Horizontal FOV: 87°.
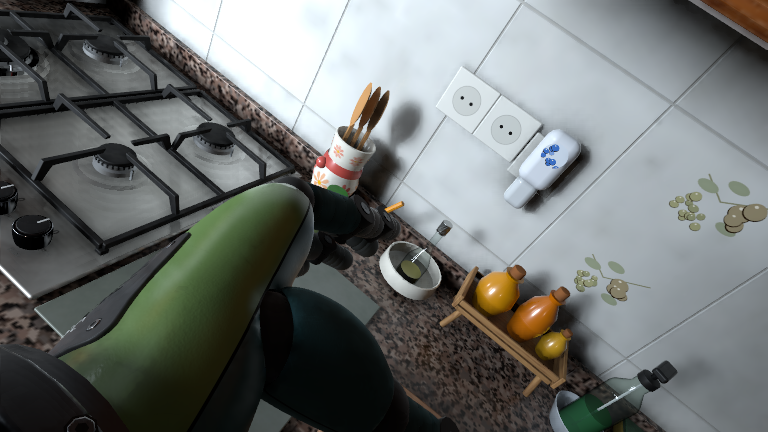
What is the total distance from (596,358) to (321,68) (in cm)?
78.0

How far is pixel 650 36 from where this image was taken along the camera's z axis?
1.866 feet

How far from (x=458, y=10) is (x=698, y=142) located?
41.5 cm

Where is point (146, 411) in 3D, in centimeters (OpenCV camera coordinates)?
(-3.9, 3.2, 6.5)

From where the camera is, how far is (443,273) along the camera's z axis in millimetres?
830

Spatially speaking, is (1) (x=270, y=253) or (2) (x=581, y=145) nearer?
(1) (x=270, y=253)

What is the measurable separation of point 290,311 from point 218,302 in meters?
0.019

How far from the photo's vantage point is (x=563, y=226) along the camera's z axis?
2.336 feet

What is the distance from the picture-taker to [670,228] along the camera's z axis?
642mm

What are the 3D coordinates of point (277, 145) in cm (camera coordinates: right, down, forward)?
(-23.7, -15.7, 89.8)

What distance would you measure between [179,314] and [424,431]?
0.086 metres

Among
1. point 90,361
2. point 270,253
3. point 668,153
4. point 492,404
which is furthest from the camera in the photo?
point 492,404

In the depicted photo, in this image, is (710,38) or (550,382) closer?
(710,38)

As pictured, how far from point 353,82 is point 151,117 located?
0.384 m

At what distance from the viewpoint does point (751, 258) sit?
24.00 inches

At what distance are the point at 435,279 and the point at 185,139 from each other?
1.784 feet

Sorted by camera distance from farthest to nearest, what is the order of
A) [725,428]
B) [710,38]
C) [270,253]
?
[725,428] > [710,38] > [270,253]

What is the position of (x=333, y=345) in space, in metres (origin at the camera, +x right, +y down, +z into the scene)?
(-0.012, 0.031, 0.098)

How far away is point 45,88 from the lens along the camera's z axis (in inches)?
24.59

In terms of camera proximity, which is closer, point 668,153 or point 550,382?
point 668,153

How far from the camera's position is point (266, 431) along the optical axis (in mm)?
461

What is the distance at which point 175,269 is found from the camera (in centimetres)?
9.1

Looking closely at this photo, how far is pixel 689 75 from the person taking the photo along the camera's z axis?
0.565 metres
